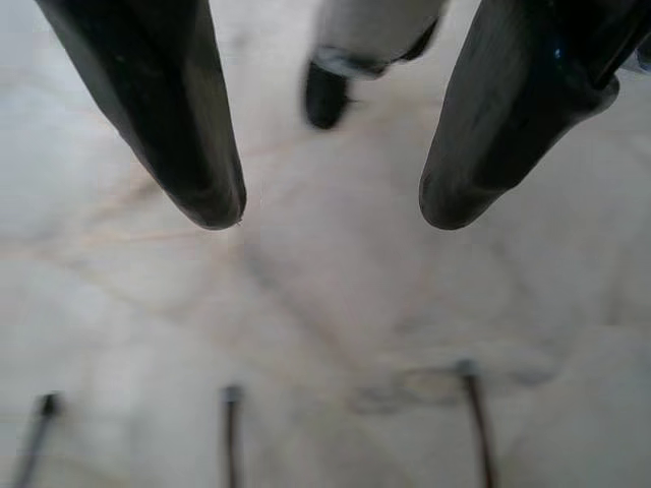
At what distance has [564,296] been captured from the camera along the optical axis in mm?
776

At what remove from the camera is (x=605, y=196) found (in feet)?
2.536

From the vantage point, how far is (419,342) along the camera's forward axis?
29.11 inches

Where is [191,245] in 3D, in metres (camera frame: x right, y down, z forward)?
(-0.208, -0.003, 0.632)

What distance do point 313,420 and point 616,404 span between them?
0.616 metres

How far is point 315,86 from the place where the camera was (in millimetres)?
586

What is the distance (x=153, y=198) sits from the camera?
61.6 cm

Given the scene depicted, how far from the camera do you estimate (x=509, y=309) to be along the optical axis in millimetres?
763

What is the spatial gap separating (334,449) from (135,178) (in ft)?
1.922

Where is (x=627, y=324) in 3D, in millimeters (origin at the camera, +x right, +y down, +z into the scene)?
(603, 156, 794)

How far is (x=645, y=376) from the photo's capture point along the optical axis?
0.807 m

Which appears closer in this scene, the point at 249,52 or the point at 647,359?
the point at 249,52

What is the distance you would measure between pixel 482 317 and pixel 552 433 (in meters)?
0.289

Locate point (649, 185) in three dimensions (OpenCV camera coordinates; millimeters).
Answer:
(635, -119, 780)

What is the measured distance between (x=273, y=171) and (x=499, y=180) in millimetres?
586

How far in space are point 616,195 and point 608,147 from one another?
0.094 m

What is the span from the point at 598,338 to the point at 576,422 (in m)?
0.176

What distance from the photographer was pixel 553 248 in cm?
76.9

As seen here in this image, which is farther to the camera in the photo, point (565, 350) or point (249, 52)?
point (565, 350)

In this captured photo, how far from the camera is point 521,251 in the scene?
0.763m
